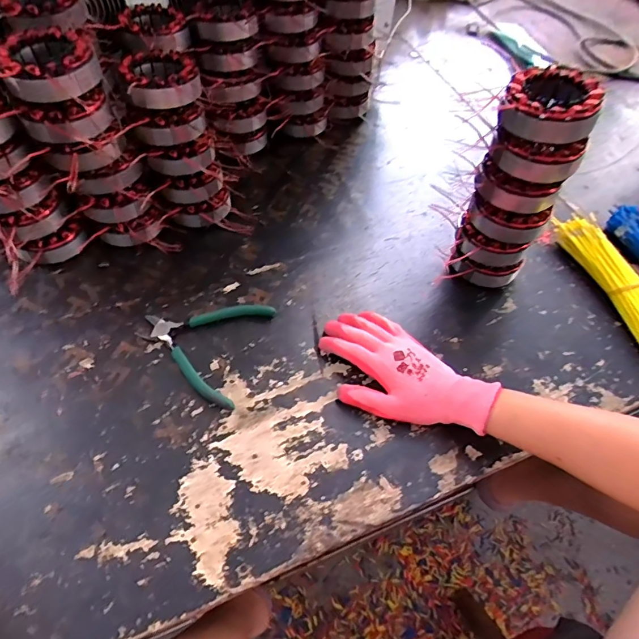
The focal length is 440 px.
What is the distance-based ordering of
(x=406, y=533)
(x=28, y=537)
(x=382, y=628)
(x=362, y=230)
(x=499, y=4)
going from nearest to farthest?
(x=28, y=537), (x=362, y=230), (x=382, y=628), (x=406, y=533), (x=499, y=4)

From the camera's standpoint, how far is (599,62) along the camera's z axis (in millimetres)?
923

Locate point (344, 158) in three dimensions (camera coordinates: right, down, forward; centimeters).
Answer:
(4.0, -25.8, 69.6)

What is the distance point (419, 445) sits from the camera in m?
0.443

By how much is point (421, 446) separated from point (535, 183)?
0.957ft

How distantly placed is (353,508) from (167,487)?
6.92 inches

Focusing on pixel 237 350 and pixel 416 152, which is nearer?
pixel 237 350

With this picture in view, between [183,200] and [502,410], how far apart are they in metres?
0.442

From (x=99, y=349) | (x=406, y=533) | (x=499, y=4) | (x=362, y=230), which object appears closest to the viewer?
(x=99, y=349)

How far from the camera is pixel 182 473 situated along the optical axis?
1.372ft

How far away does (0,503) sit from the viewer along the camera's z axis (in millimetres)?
391

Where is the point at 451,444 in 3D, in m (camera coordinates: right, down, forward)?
(0.133, 0.127, 0.440)

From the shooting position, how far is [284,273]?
566mm

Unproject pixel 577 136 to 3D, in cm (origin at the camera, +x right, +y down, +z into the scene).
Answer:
(24.7, -17.5, 41.7)

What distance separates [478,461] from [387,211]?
0.371 m

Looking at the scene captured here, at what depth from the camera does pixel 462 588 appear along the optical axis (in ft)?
2.794

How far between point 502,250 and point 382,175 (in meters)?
0.259

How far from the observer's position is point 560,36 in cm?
97.6

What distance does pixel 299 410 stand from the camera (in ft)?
1.510

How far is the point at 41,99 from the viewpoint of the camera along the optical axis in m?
0.406

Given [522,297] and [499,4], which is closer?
[522,297]

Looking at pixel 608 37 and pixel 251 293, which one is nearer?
pixel 251 293

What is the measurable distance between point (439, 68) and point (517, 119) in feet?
1.714
